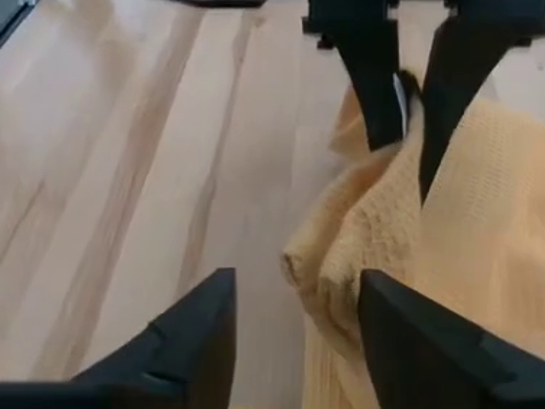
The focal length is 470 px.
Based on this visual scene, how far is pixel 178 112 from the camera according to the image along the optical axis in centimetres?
34.4

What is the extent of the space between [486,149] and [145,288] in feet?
0.616

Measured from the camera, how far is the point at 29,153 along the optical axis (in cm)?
32.5

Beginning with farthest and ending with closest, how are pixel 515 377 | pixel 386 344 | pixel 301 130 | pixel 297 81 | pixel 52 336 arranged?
pixel 297 81 → pixel 301 130 → pixel 52 336 → pixel 386 344 → pixel 515 377

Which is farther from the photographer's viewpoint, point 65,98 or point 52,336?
point 65,98

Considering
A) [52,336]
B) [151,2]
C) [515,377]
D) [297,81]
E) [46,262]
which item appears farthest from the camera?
[151,2]

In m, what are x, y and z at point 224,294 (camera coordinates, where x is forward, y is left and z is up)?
(0.088, 0.009, -0.017)

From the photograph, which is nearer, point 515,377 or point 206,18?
point 515,377

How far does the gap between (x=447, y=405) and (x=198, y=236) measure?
8.40 inches

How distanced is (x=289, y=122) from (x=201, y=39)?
13.7 cm

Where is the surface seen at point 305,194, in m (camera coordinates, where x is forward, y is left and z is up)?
(0.284, -0.020, 0.006)

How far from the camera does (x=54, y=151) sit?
32.5cm

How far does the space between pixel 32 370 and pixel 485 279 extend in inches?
8.48

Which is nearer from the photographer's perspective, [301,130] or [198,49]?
[301,130]

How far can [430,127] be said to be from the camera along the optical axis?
0.155m

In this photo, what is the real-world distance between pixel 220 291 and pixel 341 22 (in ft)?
0.315

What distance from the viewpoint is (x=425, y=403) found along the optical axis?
7.3 centimetres

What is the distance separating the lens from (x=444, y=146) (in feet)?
0.515

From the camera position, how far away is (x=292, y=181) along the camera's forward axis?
0.292 m

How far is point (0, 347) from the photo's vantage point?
9.10 inches

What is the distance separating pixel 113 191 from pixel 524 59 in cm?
31.4

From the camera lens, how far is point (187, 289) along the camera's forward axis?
24.7cm

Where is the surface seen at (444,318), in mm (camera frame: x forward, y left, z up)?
(80, -29, -19)
